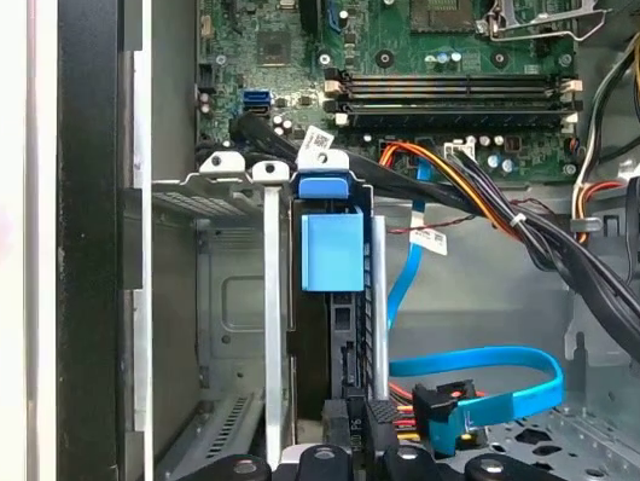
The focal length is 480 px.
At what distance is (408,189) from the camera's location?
0.810ft

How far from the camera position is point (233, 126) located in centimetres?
27.1

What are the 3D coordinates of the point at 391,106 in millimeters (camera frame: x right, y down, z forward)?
(43, -80, 286)

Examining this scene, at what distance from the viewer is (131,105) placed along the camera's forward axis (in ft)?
0.495

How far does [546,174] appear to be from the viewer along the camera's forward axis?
0.306m

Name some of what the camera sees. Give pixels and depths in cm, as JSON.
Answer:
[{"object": "disk", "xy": [332, 306], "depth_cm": 16.6}]

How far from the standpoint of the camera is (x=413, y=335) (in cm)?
32.0

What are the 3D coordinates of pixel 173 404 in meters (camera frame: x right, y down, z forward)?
(-0.073, 0.081, 0.238)

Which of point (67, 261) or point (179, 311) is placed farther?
point (179, 311)

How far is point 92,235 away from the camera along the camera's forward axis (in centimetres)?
14.5

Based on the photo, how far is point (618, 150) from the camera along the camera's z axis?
1.027ft

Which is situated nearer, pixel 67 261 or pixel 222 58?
pixel 67 261

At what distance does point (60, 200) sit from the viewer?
0.477ft

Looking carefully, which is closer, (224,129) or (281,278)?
(281,278)

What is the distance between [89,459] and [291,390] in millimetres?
65

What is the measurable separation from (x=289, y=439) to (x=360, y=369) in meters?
0.034

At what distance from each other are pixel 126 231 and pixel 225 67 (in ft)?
0.622

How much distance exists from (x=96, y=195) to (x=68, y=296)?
0.032 metres
